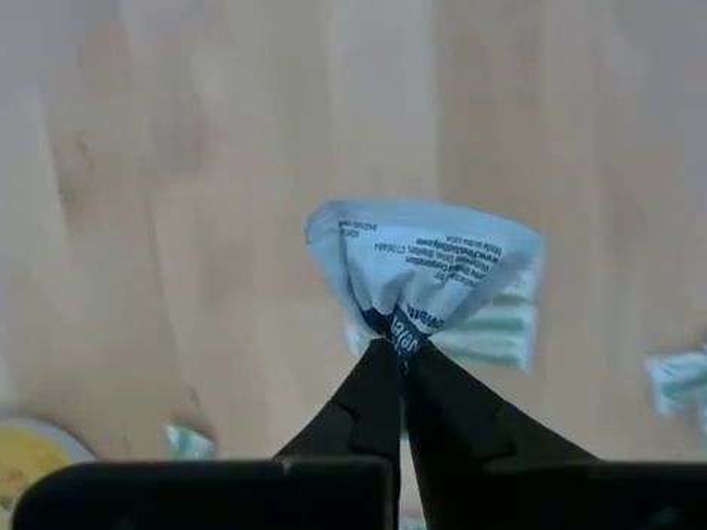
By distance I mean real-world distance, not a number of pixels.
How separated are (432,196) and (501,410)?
164 millimetres

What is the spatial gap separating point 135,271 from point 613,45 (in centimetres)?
24.5

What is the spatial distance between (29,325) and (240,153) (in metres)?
0.148

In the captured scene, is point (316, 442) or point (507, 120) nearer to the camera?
point (316, 442)

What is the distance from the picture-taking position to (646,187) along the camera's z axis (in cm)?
21.6

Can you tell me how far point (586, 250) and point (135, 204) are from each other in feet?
0.710

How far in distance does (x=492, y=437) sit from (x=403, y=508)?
21.7 centimetres

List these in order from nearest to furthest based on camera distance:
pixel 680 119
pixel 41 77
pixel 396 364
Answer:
pixel 396 364 → pixel 680 119 → pixel 41 77

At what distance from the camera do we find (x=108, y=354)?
9.94 inches

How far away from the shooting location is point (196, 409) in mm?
253

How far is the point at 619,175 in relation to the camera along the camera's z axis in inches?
8.51

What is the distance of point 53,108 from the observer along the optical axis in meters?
0.234

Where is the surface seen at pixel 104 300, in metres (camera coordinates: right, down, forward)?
(-0.128, 0.018, 0.248)

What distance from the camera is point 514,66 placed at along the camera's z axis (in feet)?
0.698

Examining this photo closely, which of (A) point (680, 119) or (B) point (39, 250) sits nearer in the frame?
(A) point (680, 119)

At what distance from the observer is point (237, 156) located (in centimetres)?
23.0

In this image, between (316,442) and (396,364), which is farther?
(396,364)

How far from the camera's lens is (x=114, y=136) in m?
0.233

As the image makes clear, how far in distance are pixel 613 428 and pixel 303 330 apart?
16.0cm

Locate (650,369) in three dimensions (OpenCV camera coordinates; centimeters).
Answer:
(14.1, 4.9, 22.7)

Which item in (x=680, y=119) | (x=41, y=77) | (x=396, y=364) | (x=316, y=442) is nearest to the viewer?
(x=316, y=442)

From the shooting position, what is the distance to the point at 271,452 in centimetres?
25.4

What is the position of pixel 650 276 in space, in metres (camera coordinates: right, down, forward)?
(0.137, 0.005, 0.222)
